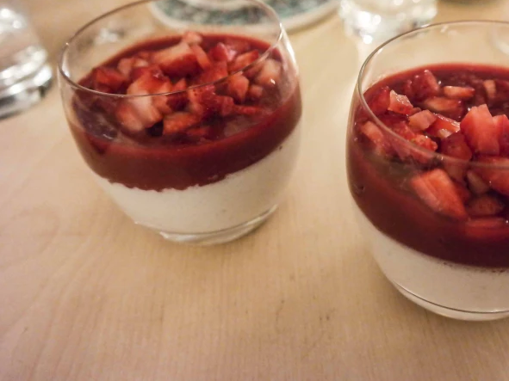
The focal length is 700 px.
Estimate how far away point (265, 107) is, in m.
0.24
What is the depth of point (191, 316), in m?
0.25
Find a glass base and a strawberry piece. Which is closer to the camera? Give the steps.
Glass base: at (458, 312), depth ≈ 22.8 cm
Strawberry piece: at (439, 193), depth ≈ 19.5 cm
Depths: 19.5 < 22.8
Closer to the camera: strawberry piece
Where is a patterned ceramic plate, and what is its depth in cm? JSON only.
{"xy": [285, 5], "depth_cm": 42.9}
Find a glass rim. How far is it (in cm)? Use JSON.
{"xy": [484, 164], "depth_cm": 18.7}
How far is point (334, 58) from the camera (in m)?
0.39
